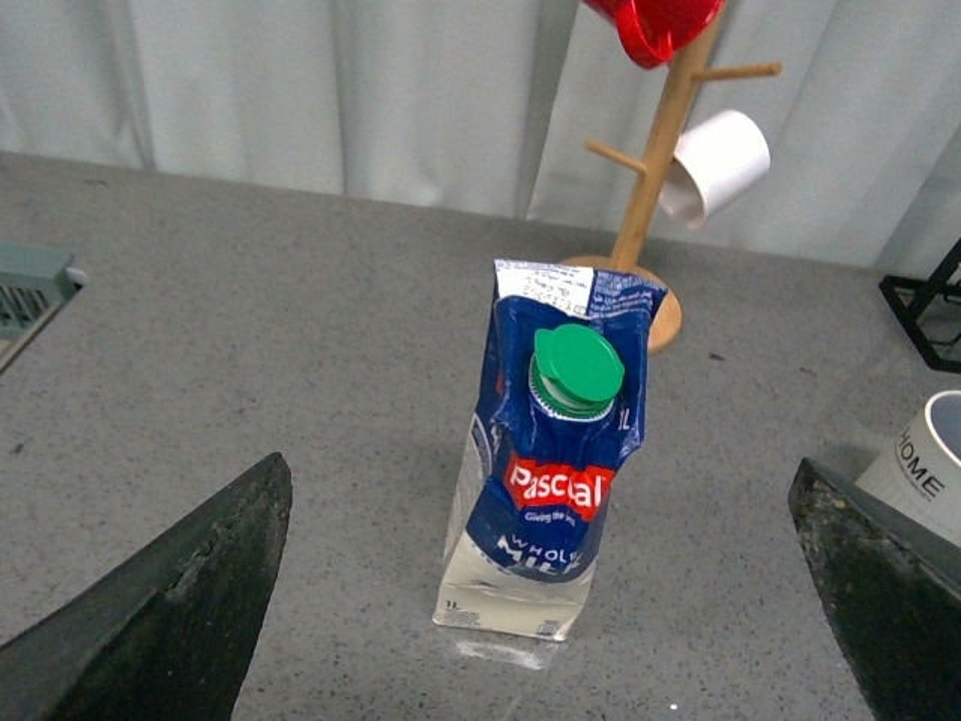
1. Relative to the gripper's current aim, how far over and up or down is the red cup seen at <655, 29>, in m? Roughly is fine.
Right 0.09 metres, up 0.07 metres
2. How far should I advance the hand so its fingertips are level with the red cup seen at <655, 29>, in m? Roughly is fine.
0.31 metres
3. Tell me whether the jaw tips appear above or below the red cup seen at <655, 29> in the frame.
Below
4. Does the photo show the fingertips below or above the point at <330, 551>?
Above
